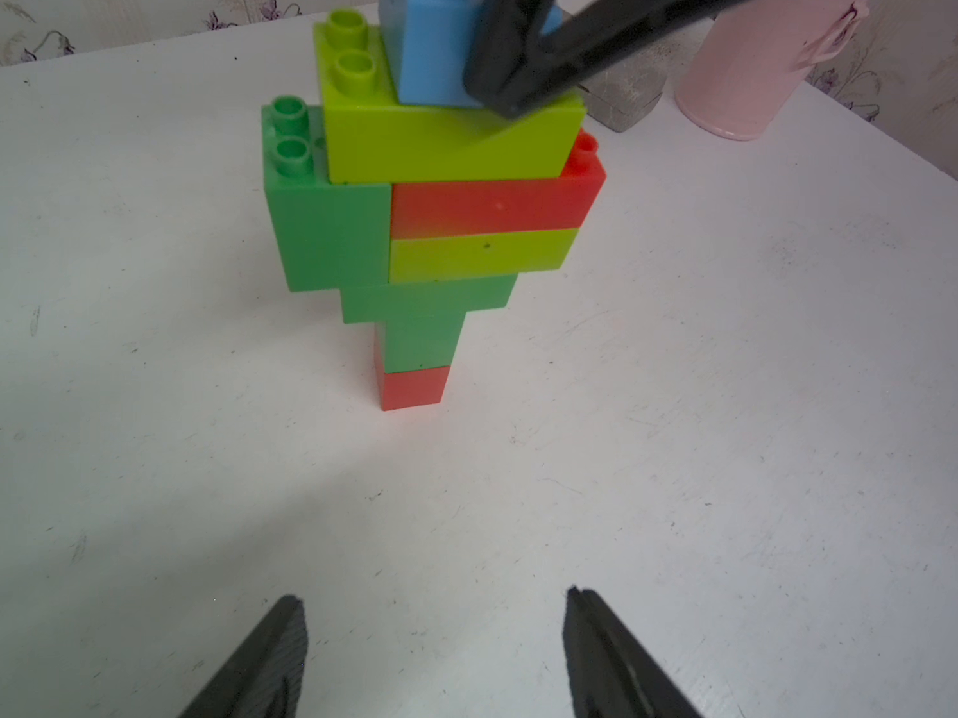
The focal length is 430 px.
Prompt: Alignment to the light blue brick seen at (434,50), two components please: lateral and vertical. Use a full sentence.
Response: In the plane perpendicular to the gripper's axis, the tool must move to align with the light blue brick seen at (434,50) by 0 inches left and 4 inches up.

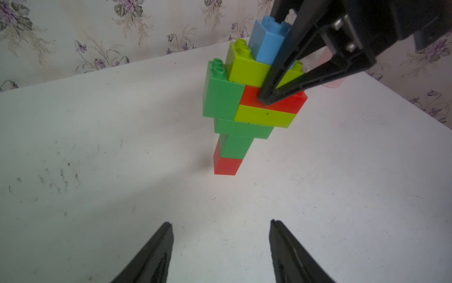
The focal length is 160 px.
Prompt: Alignment to the light blue brick seen at (267,41), two components please: lateral and vertical. Use a full sentence.
Response: In the plane perpendicular to the gripper's axis, the tool must move to align with the light blue brick seen at (267,41) by 1 inch right and 4 inches up.

